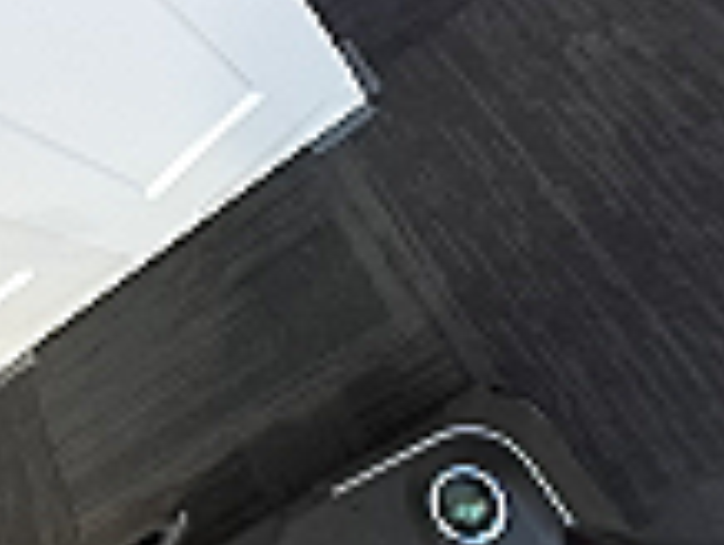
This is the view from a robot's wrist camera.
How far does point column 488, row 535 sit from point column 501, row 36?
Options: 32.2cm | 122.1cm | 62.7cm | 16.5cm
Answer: 62.7cm
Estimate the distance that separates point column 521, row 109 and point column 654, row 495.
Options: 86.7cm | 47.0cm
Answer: 47.0cm
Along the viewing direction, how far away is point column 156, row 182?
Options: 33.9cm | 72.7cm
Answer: 72.7cm
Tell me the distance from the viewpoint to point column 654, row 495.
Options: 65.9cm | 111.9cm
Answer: 65.9cm
